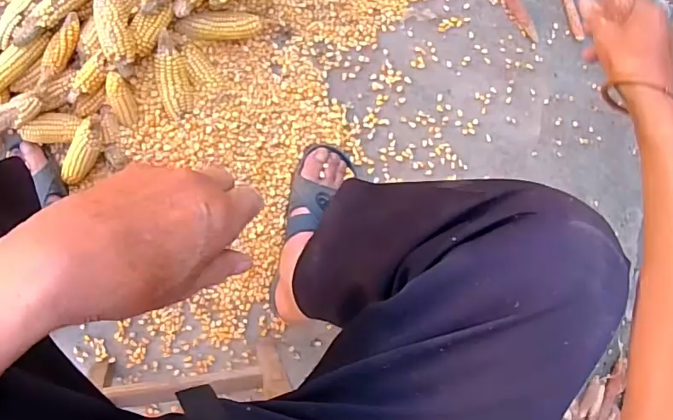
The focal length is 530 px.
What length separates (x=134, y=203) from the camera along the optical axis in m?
0.230

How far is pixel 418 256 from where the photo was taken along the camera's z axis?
0.390 meters

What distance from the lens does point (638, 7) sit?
338 mm

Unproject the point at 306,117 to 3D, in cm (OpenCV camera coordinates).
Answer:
(-3.9, -12.7, 71.5)

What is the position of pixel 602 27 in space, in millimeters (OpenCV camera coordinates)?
(206, -149, 353)

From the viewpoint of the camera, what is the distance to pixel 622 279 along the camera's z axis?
304 millimetres

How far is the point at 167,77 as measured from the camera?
623 millimetres

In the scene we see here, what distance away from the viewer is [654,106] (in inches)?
12.16

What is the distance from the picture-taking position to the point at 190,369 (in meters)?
0.719

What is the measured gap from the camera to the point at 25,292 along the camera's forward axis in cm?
18.5

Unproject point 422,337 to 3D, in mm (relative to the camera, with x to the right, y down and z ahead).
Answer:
(59, 85, 344)

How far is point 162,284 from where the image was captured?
0.743 ft
